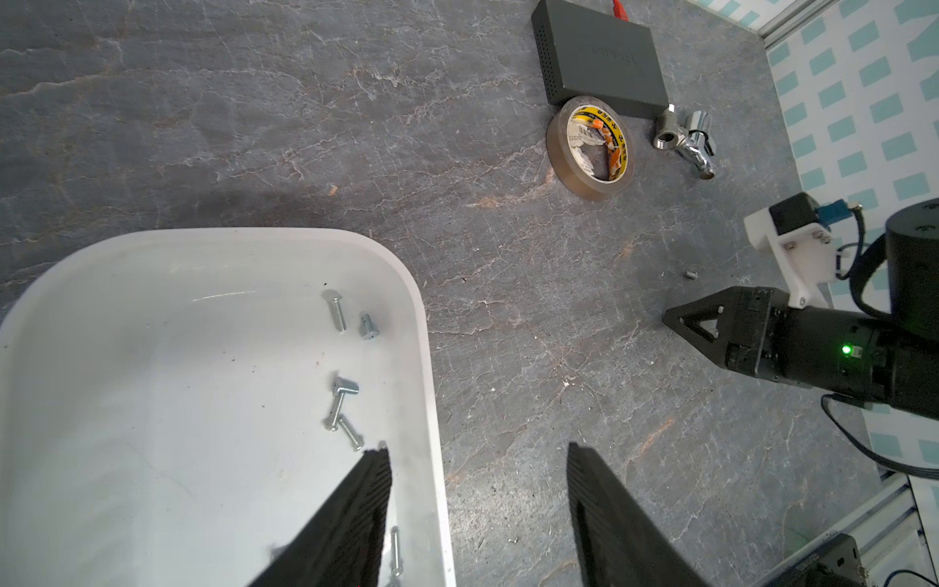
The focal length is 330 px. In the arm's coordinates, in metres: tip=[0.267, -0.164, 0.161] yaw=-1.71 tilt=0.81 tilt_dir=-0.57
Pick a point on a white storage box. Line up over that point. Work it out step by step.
White storage box: at (421, 325)
Spot straight below the gripper: (391, 417)
Error right in the picture: about 0.003 m
Error up in the picture: about 0.050 m
Picture right, in the arm's axes = (cos(yaw), sin(yaw)) = (cos(-1.71), sin(-1.71)) = (-0.139, -0.990)
Picture up, in the arm's axes = (-sin(yaw), cos(yaw)) = (0.990, -0.139)
Move = error right * picture right + error up * picture up = 0.003 * (-0.139, -0.990) + 0.050 * (0.990, -0.139) = (0.049, -0.010) m
New position = tip + move = (0.267, -0.164) + (0.049, -0.010) = (0.316, -0.174) m
Distance to move = sqrt(0.049^2 + (-0.010)^2) = 0.050 m
Lined up to begin with (within 0.02 m)? 0.050 >= 0.02, so no
